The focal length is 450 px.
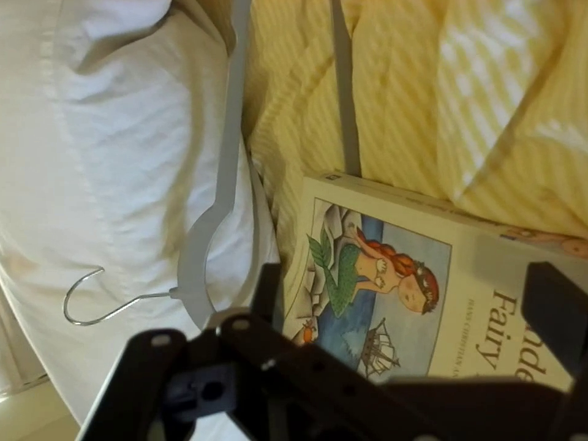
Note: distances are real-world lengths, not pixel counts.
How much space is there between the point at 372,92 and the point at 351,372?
19.6 centimetres

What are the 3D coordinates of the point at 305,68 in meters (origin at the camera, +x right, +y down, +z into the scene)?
(0.008, -0.099, 0.294)

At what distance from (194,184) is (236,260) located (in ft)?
0.24

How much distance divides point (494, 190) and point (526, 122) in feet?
0.11

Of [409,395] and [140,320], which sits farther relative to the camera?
[140,320]

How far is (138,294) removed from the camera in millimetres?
347

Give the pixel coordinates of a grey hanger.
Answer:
[227,158]

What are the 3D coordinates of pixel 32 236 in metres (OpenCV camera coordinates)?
(-0.194, 0.012, 0.349)

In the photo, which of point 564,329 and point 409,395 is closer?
point 409,395

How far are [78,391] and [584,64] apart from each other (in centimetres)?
45.4

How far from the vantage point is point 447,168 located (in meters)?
0.21

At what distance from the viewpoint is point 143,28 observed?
0.31m

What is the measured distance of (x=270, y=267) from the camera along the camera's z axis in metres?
0.15

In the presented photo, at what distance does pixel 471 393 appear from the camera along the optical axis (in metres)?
0.09

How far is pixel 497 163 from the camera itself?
0.19m

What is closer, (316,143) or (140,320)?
(316,143)

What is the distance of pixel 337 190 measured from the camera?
0.28 m

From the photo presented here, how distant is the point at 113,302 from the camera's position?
0.36 metres
